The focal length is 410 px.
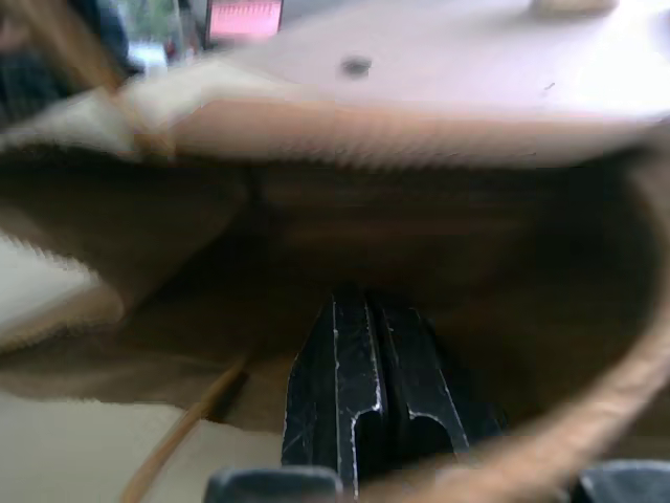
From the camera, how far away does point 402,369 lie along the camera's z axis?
0.210ft

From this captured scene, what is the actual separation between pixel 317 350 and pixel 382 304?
0.69 inches

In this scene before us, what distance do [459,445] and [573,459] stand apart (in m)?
0.02

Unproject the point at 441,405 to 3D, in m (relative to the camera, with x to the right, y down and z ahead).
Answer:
(0.017, 0.023, 0.061)

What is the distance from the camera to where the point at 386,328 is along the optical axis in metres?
0.07

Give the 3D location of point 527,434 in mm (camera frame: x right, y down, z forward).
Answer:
(30, 28, 62)

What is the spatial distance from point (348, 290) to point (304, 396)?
0.93 inches

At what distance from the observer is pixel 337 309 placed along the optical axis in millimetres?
74

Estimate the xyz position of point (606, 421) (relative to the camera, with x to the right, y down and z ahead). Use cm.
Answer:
(4.4, 2.7, 6.6)

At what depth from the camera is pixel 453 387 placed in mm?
65

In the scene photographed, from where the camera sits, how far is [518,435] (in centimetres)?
6.1

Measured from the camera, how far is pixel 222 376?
9.7cm

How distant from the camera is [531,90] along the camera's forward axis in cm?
25.3

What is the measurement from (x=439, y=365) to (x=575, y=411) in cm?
2.4

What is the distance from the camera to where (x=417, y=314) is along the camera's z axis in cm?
7.7

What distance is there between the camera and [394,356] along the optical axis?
66 mm
